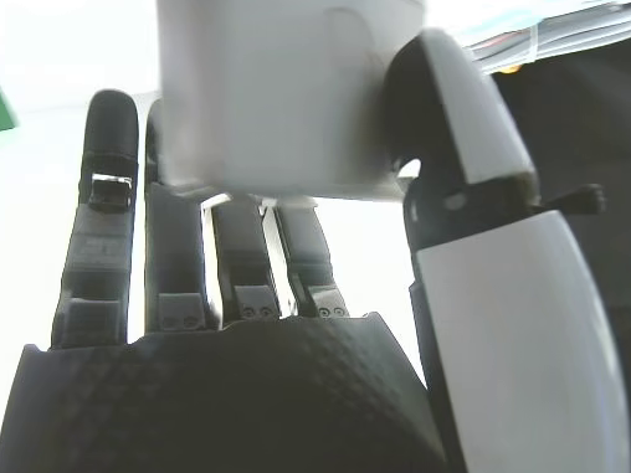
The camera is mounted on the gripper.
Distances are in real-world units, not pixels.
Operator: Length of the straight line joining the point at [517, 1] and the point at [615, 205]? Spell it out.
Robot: Sixty-six centimetres.
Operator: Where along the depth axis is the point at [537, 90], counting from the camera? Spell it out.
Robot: Sixty-nine centimetres.
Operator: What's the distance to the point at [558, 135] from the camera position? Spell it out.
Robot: Sixty-nine centimetres.
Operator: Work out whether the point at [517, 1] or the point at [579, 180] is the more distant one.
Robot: The point at [579, 180].
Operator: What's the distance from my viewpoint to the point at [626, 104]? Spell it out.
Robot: Sixty-three centimetres.
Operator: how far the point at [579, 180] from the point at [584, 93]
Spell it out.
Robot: Fifteen centimetres.
